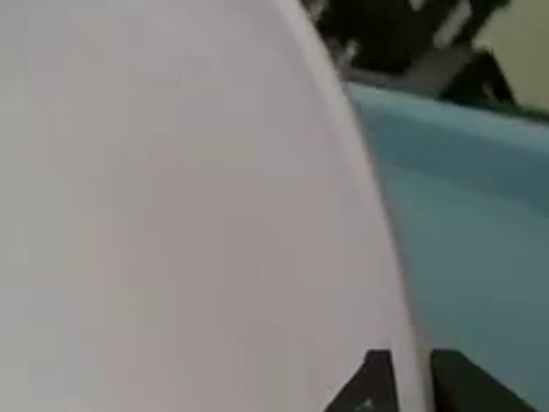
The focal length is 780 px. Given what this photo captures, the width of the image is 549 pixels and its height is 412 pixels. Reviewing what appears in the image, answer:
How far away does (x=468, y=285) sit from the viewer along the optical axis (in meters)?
0.254

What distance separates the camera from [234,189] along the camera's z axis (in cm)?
12.4

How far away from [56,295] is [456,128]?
0.531 ft

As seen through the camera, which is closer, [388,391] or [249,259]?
[388,391]

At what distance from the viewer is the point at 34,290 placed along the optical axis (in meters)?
0.153

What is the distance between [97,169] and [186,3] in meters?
0.035

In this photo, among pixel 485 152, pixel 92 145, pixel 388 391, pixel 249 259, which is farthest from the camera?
pixel 485 152

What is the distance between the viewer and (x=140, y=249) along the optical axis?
5.48 inches

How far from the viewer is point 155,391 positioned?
13.6 cm

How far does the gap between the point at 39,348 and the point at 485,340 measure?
0.462 feet

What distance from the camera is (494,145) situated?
255 millimetres

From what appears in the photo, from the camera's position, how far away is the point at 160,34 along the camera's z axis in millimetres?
134

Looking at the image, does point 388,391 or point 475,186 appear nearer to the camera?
point 388,391

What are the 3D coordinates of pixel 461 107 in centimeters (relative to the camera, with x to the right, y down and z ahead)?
(6.9, -3.6, 28.5)

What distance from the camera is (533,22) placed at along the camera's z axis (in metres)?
1.459

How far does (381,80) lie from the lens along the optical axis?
1.073ft

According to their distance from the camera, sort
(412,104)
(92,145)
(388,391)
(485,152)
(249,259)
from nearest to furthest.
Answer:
(388,391)
(249,259)
(92,145)
(485,152)
(412,104)

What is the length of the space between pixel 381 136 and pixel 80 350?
0.180 m

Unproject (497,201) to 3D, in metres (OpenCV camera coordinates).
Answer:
(0.076, -0.002, 0.262)

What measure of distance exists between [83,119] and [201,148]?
0.030 meters

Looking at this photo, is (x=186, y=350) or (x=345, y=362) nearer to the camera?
(x=345, y=362)

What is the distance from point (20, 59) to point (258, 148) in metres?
0.062

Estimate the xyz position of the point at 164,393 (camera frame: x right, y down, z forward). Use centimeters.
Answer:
(-1.9, 3.2, 13.4)
